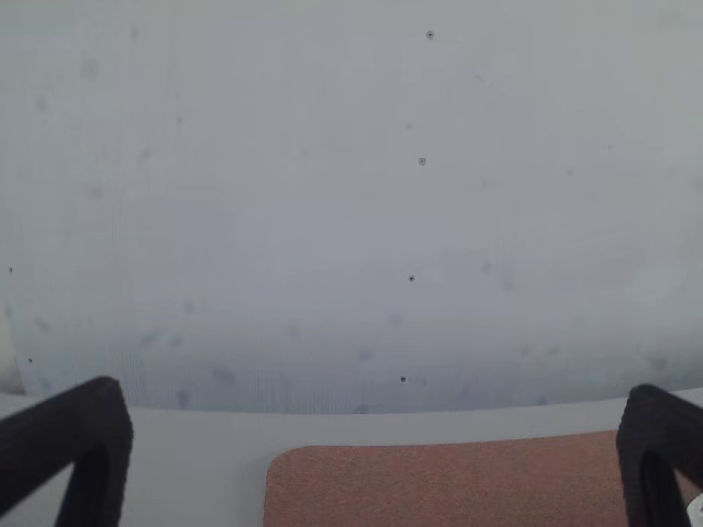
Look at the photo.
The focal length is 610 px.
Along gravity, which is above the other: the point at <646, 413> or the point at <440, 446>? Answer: The point at <646, 413>.
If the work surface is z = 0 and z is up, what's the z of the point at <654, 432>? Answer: 257 millimeters.
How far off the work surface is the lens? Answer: 309 millimeters.
